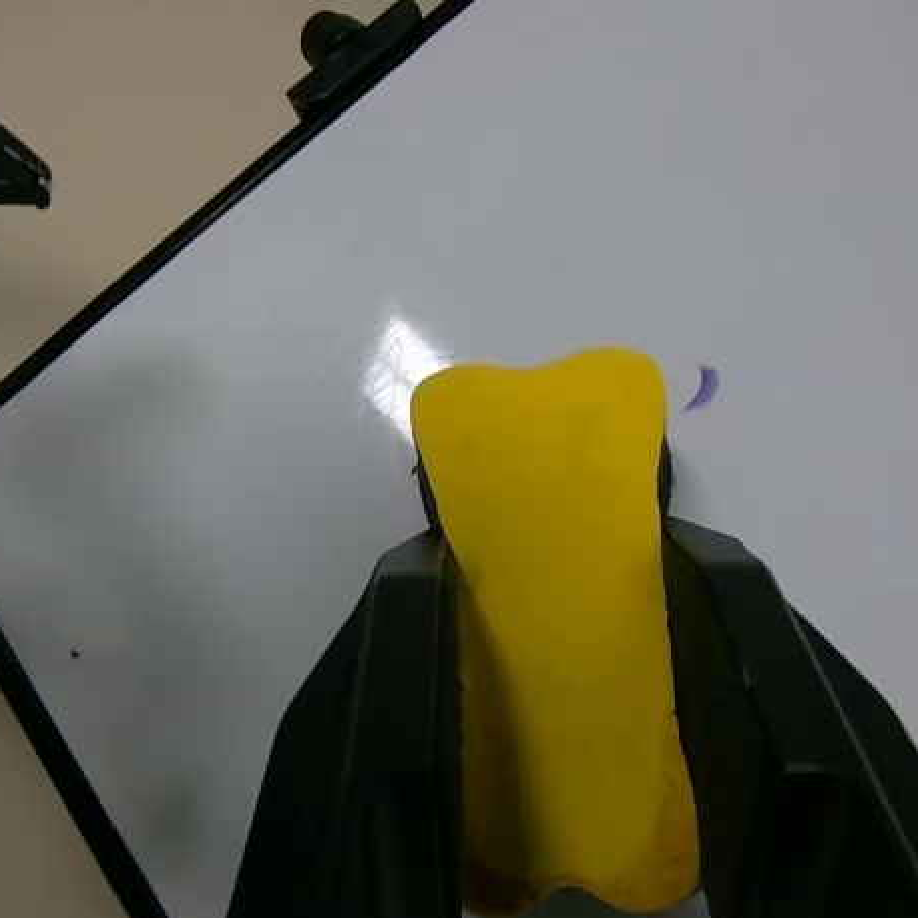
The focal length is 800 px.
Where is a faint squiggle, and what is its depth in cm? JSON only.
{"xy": [390, 362], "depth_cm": 13.1}
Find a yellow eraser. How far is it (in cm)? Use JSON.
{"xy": [551, 523], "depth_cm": 9.4}
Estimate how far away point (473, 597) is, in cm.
9.2
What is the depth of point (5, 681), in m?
0.12
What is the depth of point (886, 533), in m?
0.11
